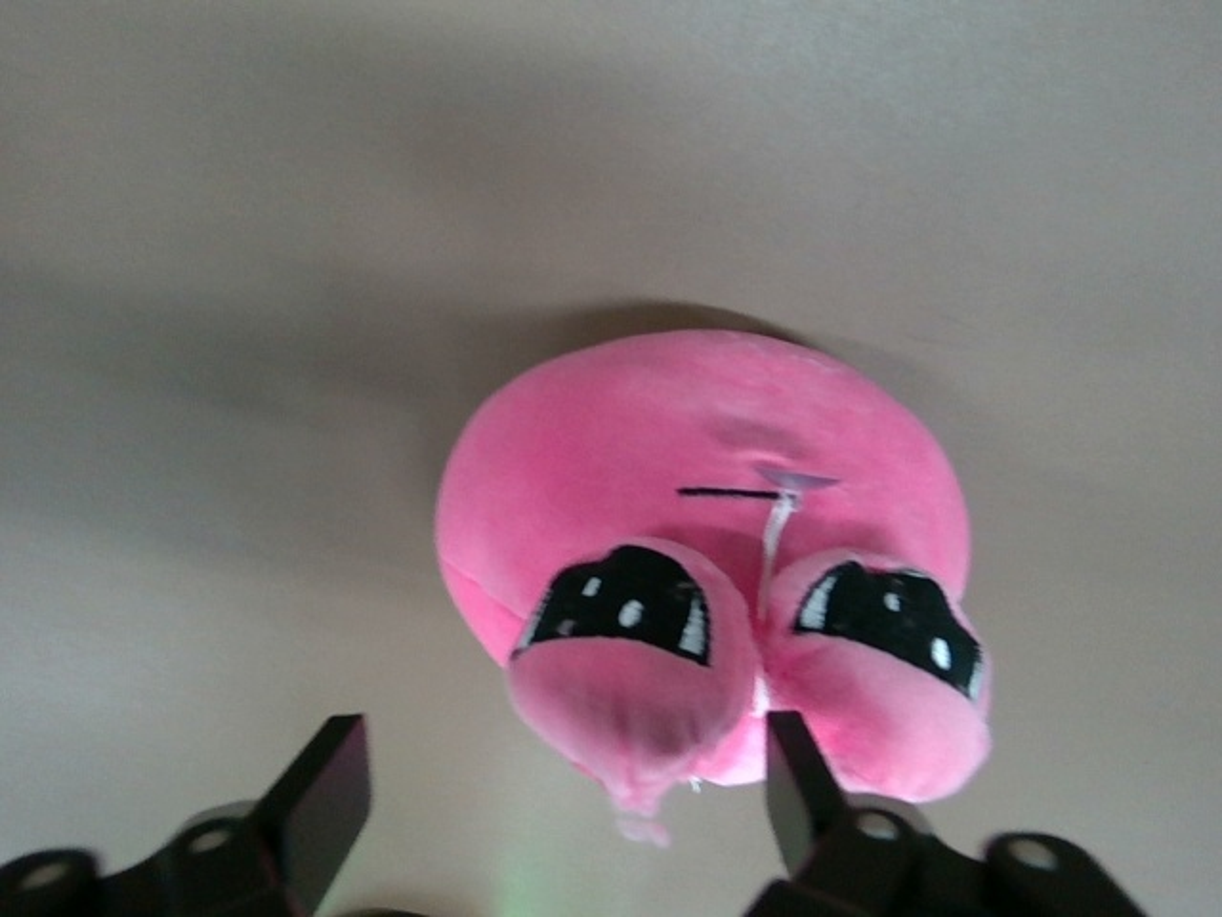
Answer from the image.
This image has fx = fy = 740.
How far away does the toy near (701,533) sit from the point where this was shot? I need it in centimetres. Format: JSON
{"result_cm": 19.3}

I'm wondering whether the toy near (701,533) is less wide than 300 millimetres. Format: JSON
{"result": true}

